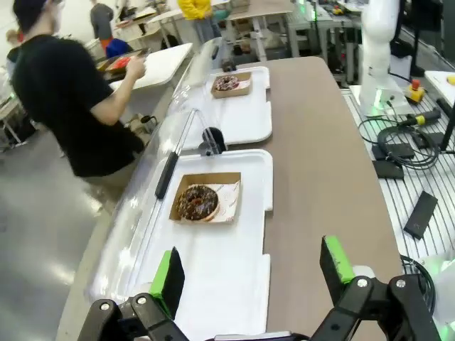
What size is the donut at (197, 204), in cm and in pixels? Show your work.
Physical span ≈ 8.8 cm
Opposite edges: (178, 201), (218, 204)
Span in the image = sqrt((218 - 178)^2 + (204 - 201)^2) = 40 px
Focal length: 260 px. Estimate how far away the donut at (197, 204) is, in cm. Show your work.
Distance = focal length * physical span / span in the image = 260 * 8.8 / 40 = 57.2 cm
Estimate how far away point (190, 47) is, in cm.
148.5
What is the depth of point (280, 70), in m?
0.95
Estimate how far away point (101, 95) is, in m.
0.66
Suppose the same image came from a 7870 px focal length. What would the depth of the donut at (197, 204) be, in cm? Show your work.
Distance = focal length * physical span / span in the image = 7870 * 8.8 / 40 = 1731.4 cm
